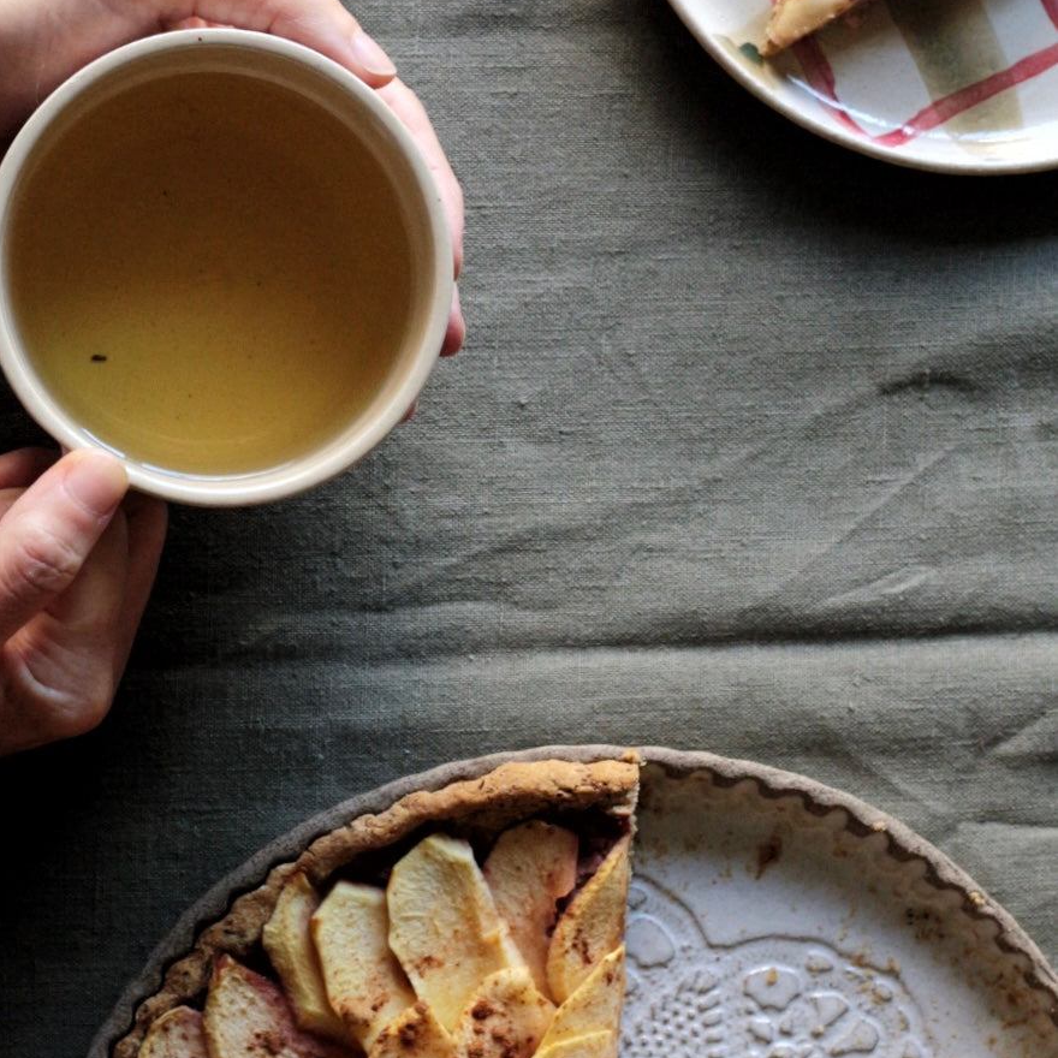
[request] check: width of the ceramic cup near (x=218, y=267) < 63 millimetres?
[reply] No
